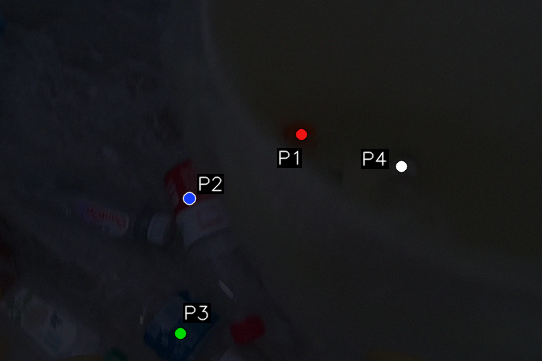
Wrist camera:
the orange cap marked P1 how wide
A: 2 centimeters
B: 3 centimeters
B
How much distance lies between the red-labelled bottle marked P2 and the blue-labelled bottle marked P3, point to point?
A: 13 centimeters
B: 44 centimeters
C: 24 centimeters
A
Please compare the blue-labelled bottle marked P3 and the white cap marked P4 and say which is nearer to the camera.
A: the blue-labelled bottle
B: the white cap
A
